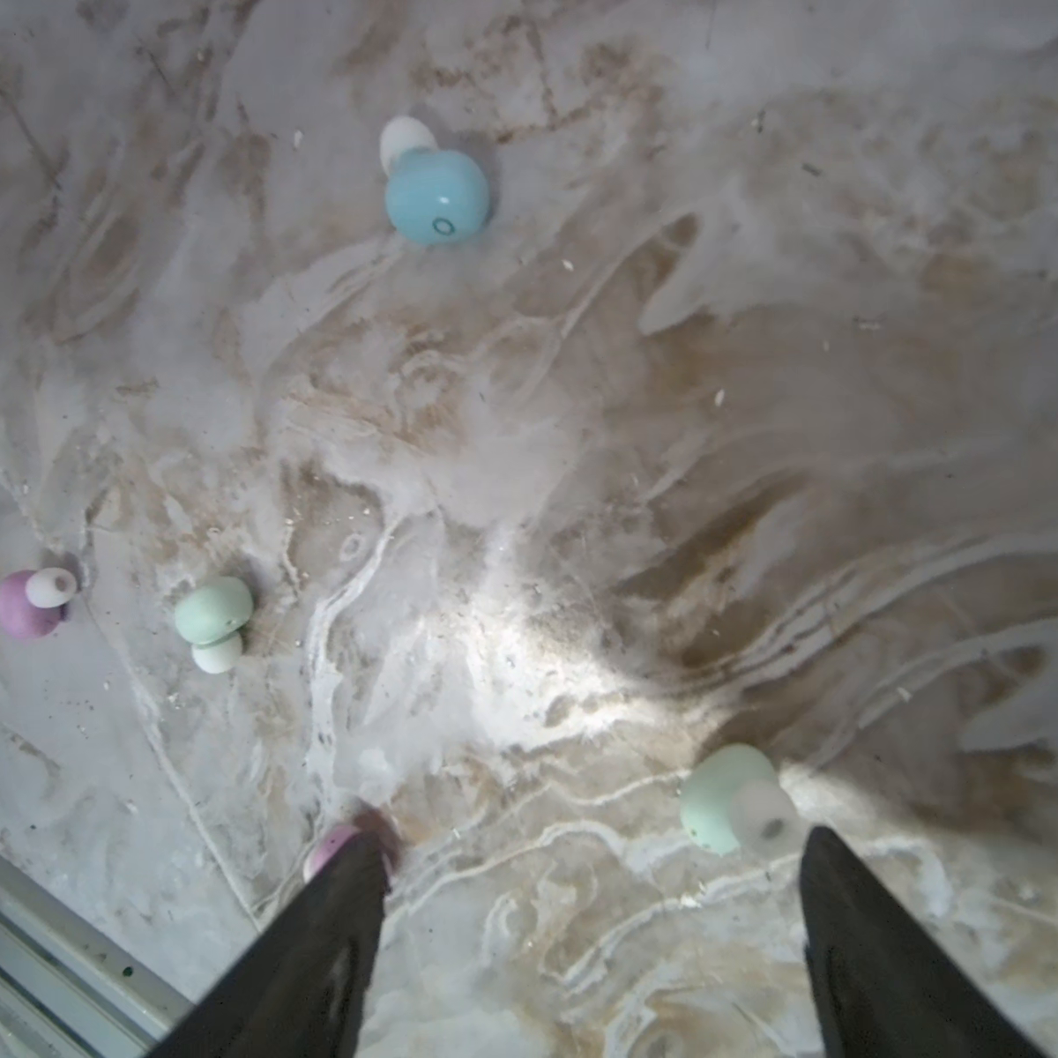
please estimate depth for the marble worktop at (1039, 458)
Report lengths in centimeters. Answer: 9.7 centimeters
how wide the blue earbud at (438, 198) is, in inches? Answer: 0.8 inches
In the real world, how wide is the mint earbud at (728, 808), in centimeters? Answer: 2.1 centimeters
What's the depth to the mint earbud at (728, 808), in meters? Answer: 0.114 meters
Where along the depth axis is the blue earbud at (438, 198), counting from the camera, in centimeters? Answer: 11.6 centimeters
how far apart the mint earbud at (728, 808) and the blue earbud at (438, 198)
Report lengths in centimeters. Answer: 12.4 centimeters
